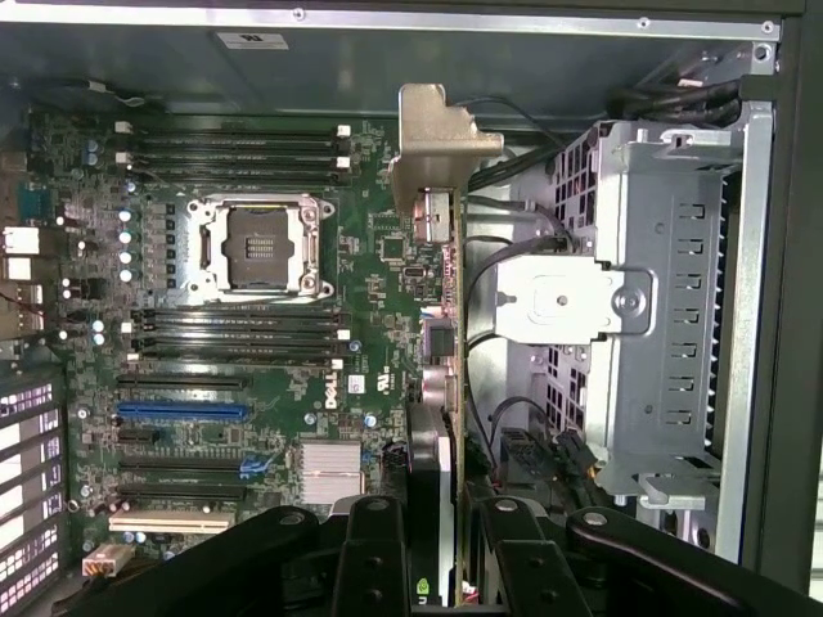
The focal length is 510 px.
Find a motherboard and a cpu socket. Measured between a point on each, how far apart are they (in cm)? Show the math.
Motherboard: pixel (247, 288), depth ≈ 35.4 cm
Cpu socket: pixel (259, 241), depth ≈ 35.1 cm
Offset in the image plane ≈ 3.4 cm
Depth offset = 35.4 − 35.1 = 0.3 cm
Straight-line distance = √(offset in the image plane² + depth offset²) = √(3.4² + 0.3²) = 3.4 cm
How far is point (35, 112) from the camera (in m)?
0.325
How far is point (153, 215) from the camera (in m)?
0.352
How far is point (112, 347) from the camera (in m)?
0.360
